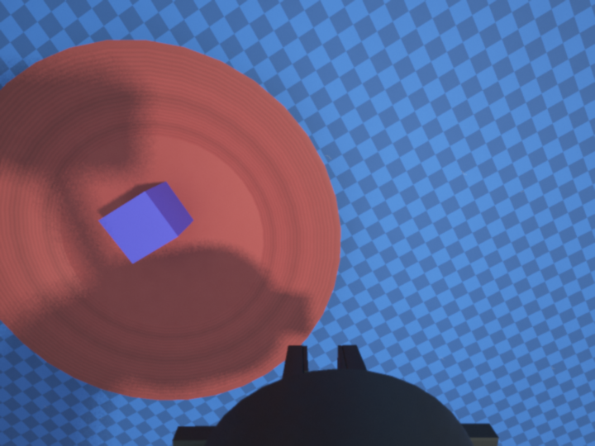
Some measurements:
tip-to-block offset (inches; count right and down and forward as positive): (-3.4, -2.0, +1.5)
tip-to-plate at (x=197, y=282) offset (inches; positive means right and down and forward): (-2.9, -0.2, +2.8)
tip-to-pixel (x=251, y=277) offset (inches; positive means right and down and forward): (-1.6, -0.3, +2.8)
